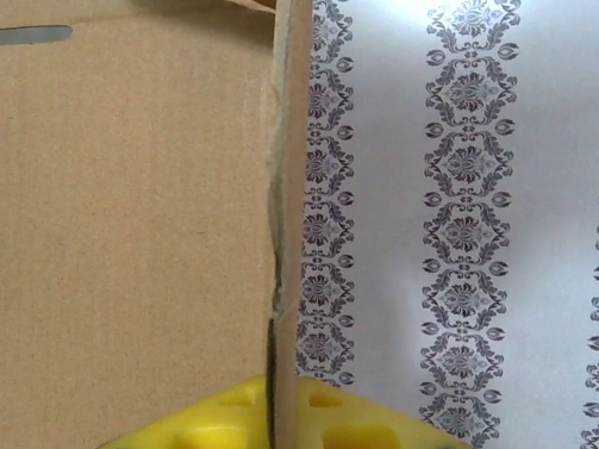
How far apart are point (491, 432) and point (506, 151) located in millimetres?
254

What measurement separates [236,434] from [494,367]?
16.22 inches

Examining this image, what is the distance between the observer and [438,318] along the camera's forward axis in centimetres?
43.3

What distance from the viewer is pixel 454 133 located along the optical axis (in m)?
0.405

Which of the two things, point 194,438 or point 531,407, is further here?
point 531,407

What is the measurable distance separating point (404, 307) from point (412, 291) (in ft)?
0.059

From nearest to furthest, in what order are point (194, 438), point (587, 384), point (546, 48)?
point (194, 438) → point (546, 48) → point (587, 384)

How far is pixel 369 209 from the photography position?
434 mm

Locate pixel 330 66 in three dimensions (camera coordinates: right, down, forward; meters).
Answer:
(0.027, -0.142, 0.422)

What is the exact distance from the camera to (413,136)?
1.359 ft

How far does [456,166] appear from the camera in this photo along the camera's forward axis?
409mm

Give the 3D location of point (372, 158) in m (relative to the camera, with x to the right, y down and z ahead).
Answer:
(0.065, -0.059, 0.426)

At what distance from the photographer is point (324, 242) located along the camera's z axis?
450 mm

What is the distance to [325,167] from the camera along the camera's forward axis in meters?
0.438

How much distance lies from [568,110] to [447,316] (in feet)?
0.648

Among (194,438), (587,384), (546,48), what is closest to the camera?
(194,438)

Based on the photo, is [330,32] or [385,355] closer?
[330,32]

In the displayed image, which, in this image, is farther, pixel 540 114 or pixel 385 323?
pixel 385 323

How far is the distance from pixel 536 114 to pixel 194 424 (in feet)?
1.299

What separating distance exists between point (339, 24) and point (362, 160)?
0.397 feet

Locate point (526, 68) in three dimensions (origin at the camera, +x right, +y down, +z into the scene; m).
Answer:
(0.182, -0.125, 0.383)

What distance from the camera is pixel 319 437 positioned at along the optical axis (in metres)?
0.070

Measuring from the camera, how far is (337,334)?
0.461 metres
